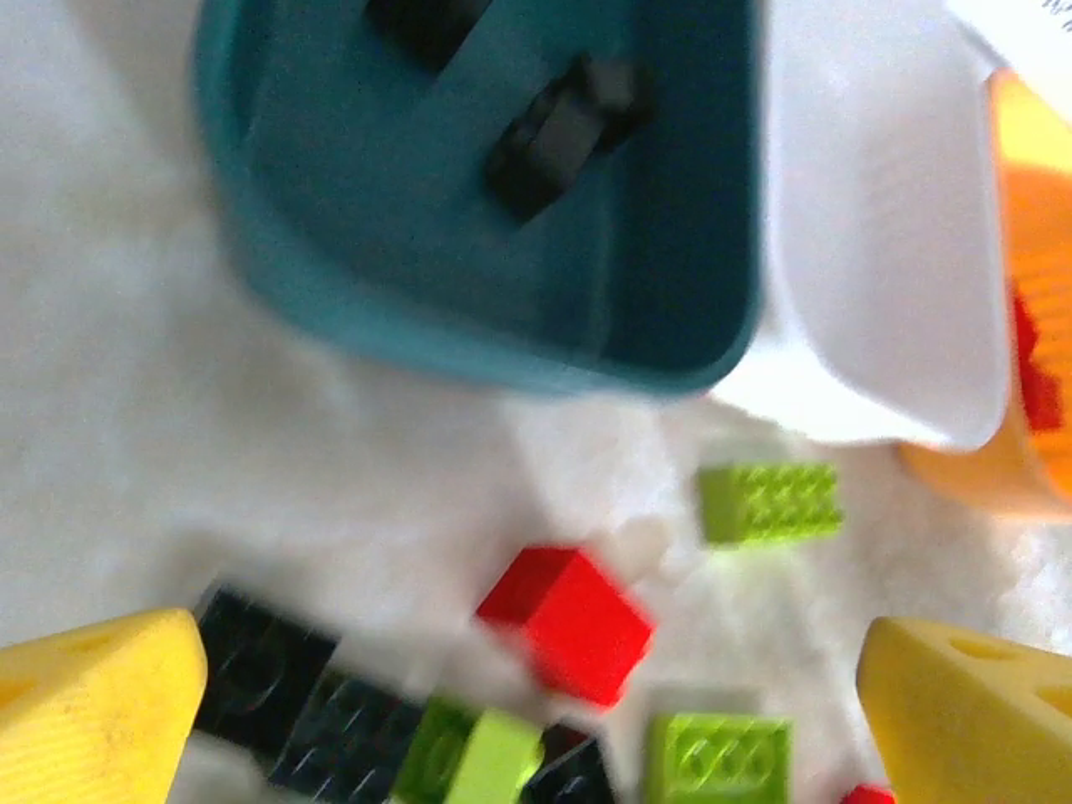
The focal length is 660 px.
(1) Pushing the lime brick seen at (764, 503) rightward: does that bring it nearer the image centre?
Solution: no
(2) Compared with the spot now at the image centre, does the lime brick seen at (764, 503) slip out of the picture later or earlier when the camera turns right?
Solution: later
